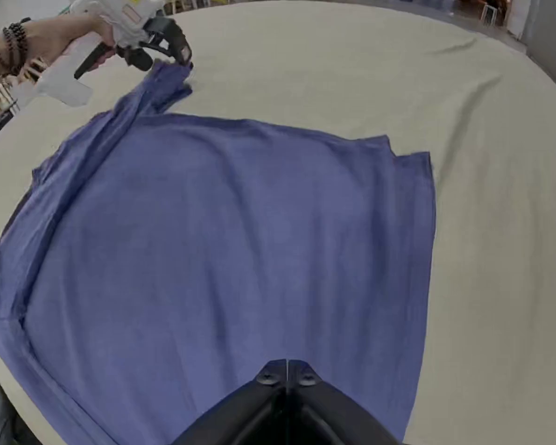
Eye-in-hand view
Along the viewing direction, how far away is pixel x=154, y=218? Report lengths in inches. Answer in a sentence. From the lens, pixel x=154, y=218 is about 9.3 inches away.
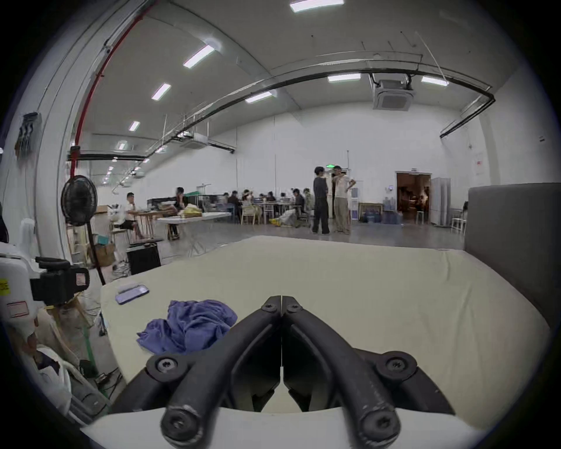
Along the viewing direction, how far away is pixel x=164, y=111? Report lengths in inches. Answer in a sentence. From the lens, pixel x=164, y=111 is about 204.9 inches away.
